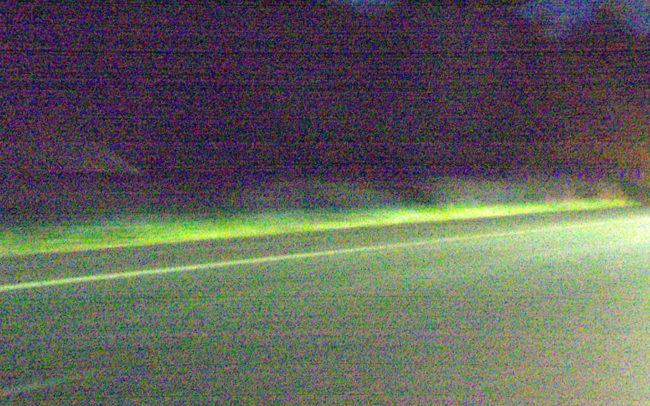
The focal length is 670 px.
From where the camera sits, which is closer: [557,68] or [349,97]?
[349,97]

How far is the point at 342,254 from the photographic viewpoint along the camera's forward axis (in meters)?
10.8

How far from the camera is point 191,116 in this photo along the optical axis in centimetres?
2008

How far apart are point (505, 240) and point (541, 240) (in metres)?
0.70

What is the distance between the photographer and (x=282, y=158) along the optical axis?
20.3 m

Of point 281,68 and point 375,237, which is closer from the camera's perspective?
point 375,237

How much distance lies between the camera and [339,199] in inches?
626

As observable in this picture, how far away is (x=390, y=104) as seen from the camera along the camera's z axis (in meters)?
26.1

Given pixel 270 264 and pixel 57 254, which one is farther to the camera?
pixel 57 254

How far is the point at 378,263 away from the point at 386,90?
17.4m

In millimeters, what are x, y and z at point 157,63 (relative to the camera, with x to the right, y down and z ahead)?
(-4491, -3589, 17708)

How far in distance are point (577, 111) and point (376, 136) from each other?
13887 millimetres

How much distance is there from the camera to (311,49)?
79.2ft

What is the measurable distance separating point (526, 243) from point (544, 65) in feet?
74.1

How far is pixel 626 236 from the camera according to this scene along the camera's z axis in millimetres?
13493

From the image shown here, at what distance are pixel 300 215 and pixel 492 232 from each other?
4.29 meters

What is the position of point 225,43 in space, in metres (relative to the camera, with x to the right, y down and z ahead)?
(-3.00, -4.63, 19.86)

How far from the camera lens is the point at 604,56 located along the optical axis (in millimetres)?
39659

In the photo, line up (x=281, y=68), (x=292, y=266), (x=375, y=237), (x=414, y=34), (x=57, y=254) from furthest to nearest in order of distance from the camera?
1. (x=414, y=34)
2. (x=281, y=68)
3. (x=375, y=237)
4. (x=57, y=254)
5. (x=292, y=266)

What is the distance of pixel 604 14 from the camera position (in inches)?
1575

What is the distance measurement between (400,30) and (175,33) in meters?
9.65

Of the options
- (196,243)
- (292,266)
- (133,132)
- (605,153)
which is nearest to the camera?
(292,266)

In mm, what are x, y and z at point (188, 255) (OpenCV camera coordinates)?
(-2168, 799, 10691)
